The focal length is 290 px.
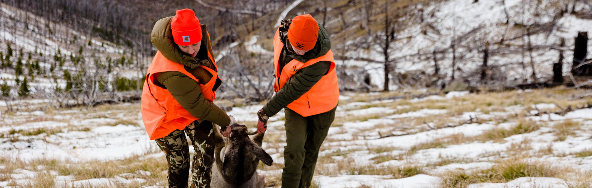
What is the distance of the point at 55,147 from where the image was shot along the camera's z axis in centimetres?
621

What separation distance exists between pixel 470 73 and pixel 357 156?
18152 millimetres

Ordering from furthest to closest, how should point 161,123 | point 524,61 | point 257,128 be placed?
point 524,61 → point 257,128 → point 161,123

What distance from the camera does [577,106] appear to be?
8.03 metres

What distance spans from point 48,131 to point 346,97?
13.8m

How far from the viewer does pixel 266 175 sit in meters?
4.02

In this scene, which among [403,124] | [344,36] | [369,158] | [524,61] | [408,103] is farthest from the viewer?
[344,36]

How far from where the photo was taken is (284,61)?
9.34 ft

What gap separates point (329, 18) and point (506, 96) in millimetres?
50130

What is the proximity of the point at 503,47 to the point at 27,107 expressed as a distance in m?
30.9

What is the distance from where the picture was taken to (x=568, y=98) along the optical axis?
926 cm

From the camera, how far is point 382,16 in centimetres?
4538

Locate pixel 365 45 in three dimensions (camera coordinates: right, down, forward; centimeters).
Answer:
(845, -591, 3491)

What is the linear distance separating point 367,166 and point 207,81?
9.60 feet

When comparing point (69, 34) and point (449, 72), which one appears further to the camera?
point (69, 34)

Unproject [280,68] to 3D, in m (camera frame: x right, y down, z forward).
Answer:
(-0.16, -0.26, 2.91)

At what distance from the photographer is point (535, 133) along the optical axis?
230 inches

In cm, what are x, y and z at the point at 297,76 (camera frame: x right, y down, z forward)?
(1, -16, 260)

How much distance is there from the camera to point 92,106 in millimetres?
14500

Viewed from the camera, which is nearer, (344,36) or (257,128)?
(257,128)

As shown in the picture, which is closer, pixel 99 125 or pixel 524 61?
pixel 99 125

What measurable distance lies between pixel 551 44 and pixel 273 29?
54.2 meters

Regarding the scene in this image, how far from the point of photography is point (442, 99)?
13.0 metres
